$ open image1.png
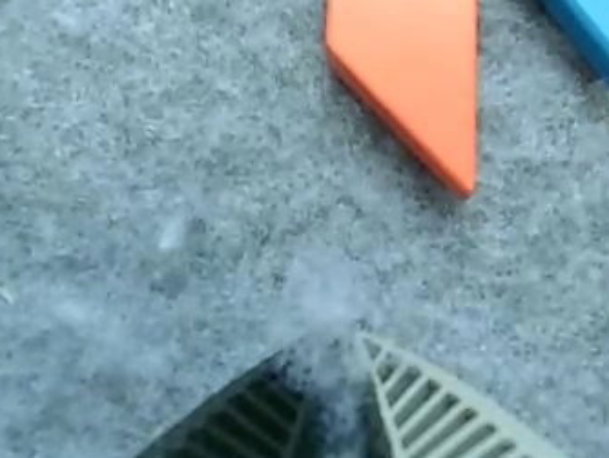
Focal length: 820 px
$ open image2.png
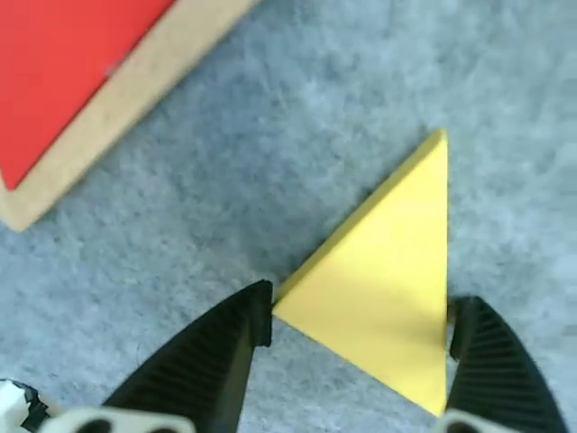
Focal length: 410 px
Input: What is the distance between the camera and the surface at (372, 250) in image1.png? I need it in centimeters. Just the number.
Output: 13.8
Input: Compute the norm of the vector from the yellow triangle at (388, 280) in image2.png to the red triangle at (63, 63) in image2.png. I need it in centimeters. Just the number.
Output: 9.2
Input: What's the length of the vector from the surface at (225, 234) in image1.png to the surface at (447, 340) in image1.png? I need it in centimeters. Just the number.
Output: 4.1
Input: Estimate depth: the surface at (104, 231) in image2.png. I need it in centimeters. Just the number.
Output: 13.3
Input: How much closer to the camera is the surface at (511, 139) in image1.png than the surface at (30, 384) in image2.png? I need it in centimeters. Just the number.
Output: 6.9
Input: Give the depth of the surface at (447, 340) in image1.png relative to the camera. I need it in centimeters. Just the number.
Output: 13.6
